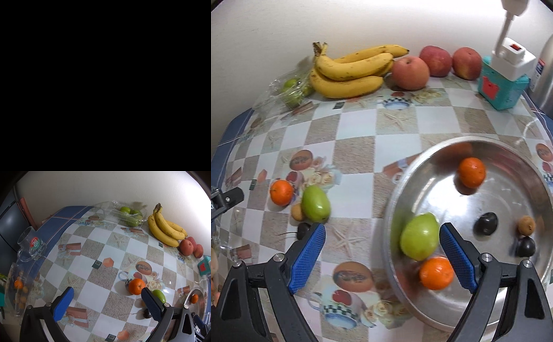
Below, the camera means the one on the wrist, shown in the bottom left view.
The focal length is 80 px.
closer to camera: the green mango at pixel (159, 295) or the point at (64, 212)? The green mango at pixel (159, 295) is nearer the lens.
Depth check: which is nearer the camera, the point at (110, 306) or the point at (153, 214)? The point at (110, 306), by the look of it.
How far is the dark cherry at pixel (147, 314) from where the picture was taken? I'd say 143 mm.
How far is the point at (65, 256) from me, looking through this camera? About 231 mm.
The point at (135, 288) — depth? About 161 mm from the camera.
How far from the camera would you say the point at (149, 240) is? 255 mm or so.
